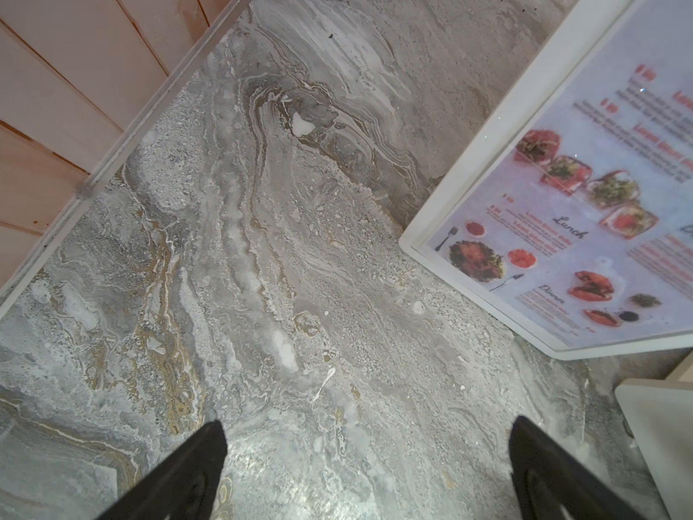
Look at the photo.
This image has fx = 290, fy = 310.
So is the spot at pixel (x=116, y=177) further from the camera than 20 inches, would you say?
Nope
What's the camera's distance to the spot at pixel (x=538, y=390), in inches?
9.1 inches
Of the spot at pixel (x=508, y=417) and the spot at pixel (x=663, y=269), which lies nearer to the camera?
The spot at pixel (x=663, y=269)
What's the range from the camera to the spot at pixel (x=77, y=412), in inches?
8.7 inches
What's the depth to the spot at pixel (x=480, y=104), in inches?
10.6 inches
Say the depth of the spot at pixel (x=413, y=21). Give it in inches.
11.0 inches
